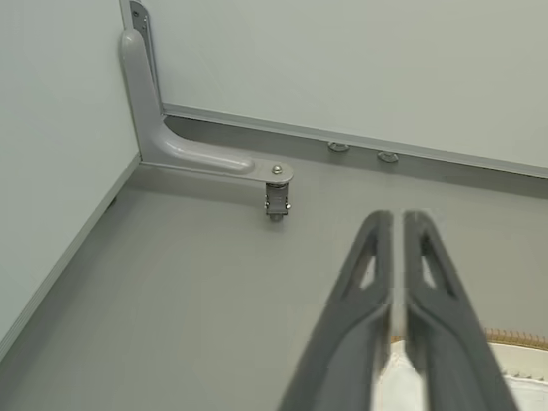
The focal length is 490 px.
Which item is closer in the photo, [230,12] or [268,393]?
[268,393]

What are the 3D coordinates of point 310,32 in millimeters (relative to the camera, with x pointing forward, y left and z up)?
(719, -57, 255)

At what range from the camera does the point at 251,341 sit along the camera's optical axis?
2.000 ft

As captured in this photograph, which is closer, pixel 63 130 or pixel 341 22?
pixel 63 130

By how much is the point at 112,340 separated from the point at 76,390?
0.069 meters

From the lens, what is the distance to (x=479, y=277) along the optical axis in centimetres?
68.0

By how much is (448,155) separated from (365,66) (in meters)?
0.208

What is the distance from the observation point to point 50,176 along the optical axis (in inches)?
21.77

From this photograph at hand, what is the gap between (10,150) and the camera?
19.14 inches

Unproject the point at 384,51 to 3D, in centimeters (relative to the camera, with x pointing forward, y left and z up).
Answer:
(70.7, -16.5, 23.2)

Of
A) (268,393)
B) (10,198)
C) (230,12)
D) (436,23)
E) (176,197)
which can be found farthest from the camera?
(176,197)

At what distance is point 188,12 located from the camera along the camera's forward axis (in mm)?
750

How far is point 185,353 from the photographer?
599 millimetres

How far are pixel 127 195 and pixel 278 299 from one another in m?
0.312

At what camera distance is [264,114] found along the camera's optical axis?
82.2cm

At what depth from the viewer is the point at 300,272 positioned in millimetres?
694

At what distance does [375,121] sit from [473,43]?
0.194 meters

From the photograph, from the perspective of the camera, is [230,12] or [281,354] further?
[230,12]

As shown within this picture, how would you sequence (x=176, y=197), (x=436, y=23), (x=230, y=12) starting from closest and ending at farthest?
(x=436, y=23) < (x=230, y=12) < (x=176, y=197)

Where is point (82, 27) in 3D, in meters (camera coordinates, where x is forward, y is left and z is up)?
(0.568, 0.197, 0.189)

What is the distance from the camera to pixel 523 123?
716mm

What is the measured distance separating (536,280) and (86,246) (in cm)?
66.4

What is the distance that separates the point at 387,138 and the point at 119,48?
408 millimetres
